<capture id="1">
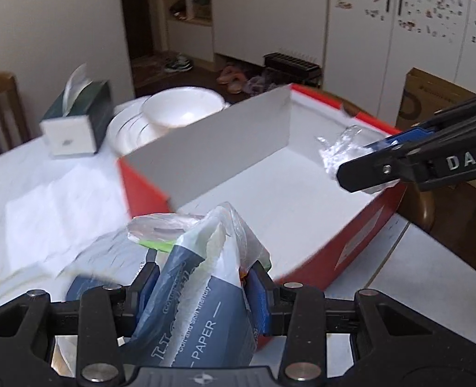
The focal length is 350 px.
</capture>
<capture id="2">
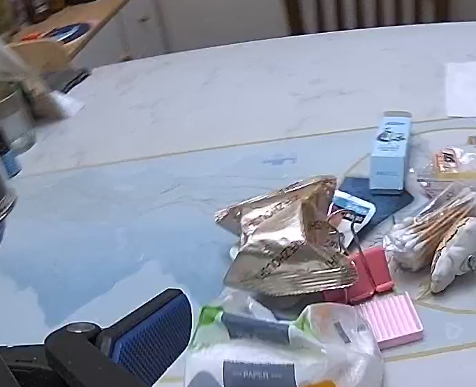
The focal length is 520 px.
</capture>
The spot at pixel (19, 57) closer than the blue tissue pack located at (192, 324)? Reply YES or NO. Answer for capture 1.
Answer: NO
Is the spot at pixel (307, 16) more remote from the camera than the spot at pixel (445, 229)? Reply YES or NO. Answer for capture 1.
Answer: YES
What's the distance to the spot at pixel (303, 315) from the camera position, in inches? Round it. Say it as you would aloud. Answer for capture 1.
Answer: three inches
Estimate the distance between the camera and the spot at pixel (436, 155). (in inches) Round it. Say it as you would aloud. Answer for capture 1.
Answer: five inches
